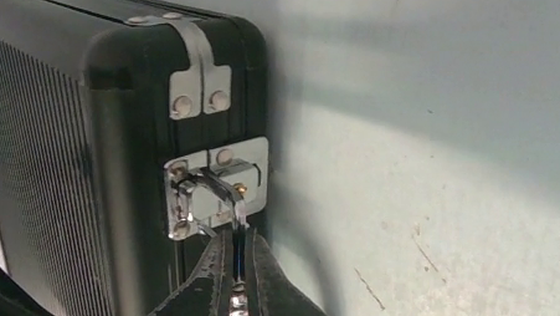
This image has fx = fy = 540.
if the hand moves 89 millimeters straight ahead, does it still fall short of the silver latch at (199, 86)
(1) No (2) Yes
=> 1
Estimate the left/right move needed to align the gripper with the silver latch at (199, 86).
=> 1.2 centimeters left
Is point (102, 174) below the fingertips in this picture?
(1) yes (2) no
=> 2
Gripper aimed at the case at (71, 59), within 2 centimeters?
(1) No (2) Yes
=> 1
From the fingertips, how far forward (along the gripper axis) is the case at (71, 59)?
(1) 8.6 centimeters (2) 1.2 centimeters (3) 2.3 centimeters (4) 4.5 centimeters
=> 4
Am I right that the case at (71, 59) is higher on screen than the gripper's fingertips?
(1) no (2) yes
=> 2
